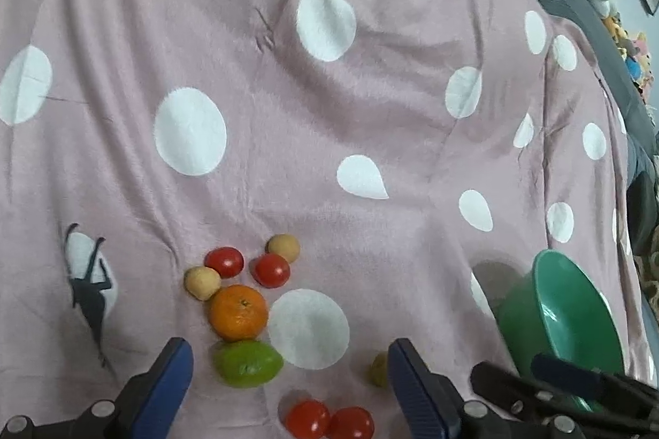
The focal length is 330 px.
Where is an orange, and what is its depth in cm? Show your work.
Location: (239, 308)
Edge pixels: (209, 317), (267, 308)
Size in pixels = √((267 − 209)² + (317 − 308)²) = 59 px
Actual size ≈ 4.1 cm
Distance from the camera = focal length × actual size / size in pixels = 330 × 4.1 / 59 = 22.9 cm
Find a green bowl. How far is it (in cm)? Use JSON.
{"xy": [554, 313], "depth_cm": 32.9}
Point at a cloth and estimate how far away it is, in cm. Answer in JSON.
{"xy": [194, 84], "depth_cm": 22.9}
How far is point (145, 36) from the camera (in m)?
0.19
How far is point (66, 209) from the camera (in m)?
0.18
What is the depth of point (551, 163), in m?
0.42
